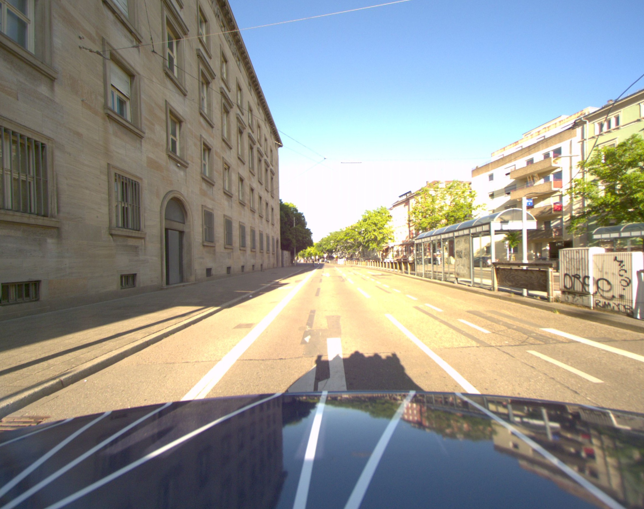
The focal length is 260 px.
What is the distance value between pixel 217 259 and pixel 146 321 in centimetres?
1117

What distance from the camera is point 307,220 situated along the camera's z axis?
203 ft

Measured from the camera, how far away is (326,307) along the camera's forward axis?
872cm

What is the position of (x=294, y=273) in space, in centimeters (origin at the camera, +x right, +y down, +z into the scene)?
(-310, 206, 2822)

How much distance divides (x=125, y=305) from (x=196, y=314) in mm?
3035

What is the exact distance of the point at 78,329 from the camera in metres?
6.03

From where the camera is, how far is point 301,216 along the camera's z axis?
60503 mm

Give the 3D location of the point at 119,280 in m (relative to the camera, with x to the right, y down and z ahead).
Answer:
(-7.46, 0.97, 9.53)

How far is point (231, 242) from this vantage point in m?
20.0

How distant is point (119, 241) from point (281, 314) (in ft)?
21.9

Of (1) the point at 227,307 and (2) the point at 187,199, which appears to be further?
(2) the point at 187,199

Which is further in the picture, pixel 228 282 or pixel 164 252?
pixel 228 282

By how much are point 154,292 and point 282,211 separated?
41.5 metres

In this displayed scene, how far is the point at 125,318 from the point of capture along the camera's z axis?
707 centimetres

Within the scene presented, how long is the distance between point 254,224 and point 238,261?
6.45 m

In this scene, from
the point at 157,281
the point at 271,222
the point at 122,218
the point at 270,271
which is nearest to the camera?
the point at 122,218

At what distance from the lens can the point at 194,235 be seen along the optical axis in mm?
14694

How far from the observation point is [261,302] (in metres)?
10.2

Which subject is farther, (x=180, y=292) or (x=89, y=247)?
(x=180, y=292)

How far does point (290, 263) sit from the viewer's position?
54031 millimetres

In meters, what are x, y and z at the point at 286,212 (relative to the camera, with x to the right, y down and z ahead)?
(-7.69, -8.62, 54.40)

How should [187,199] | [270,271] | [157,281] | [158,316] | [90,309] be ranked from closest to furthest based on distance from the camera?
1. [158,316]
2. [90,309]
3. [157,281]
4. [187,199]
5. [270,271]

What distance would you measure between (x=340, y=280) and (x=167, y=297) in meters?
11.4
